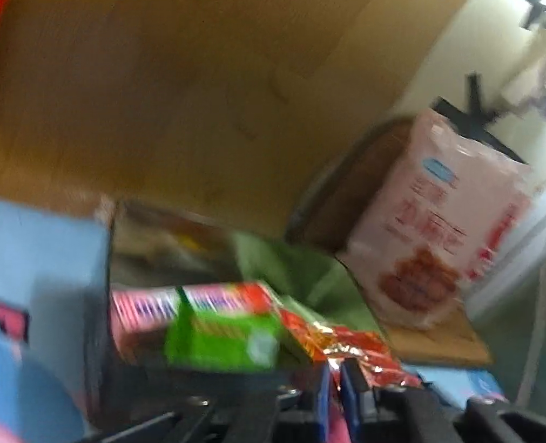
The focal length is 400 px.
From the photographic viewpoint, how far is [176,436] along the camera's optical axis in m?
0.075

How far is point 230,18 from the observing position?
0.946ft

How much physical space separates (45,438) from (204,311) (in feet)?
0.407

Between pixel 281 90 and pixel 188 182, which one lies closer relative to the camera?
pixel 281 90

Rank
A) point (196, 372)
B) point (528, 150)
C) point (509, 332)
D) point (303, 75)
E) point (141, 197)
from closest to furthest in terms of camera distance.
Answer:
1. point (196, 372)
2. point (303, 75)
3. point (141, 197)
4. point (528, 150)
5. point (509, 332)

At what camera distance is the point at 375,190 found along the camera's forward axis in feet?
1.452

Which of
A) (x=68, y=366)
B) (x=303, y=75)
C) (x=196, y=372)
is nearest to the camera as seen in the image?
(x=196, y=372)

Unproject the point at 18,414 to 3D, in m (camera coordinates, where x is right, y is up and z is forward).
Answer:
(-0.153, -0.100, 0.178)

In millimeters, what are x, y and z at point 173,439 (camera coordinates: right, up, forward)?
(-23, -44, 74)

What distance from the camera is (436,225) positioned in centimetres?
41.4

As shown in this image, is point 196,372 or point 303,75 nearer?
point 196,372

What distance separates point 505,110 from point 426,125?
0.144 metres

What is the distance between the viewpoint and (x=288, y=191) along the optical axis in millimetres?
446

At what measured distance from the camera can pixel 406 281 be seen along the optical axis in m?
0.438

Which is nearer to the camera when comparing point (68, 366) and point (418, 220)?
point (68, 366)

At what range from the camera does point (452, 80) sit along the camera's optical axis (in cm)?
40.1

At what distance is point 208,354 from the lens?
0.205m

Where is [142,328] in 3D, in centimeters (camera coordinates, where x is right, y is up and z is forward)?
(-7.0, -5.4, 19.9)

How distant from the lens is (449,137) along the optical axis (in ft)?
1.294

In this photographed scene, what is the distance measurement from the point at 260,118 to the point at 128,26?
0.486 ft

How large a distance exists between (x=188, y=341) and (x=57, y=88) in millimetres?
235

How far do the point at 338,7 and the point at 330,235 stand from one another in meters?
0.259

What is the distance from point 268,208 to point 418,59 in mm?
226
